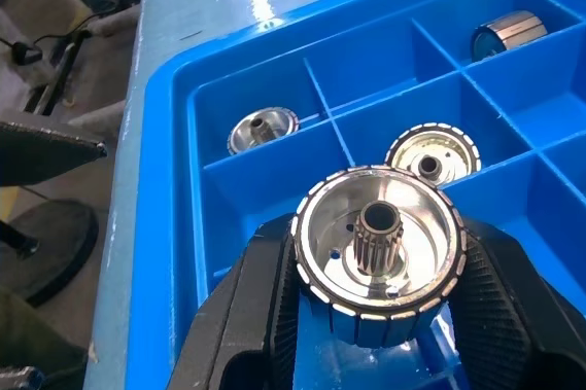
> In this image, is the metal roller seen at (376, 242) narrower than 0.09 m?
yes
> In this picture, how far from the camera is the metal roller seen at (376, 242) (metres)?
The camera sees the metal roller seen at (376, 242) at a depth of 0.079 m.
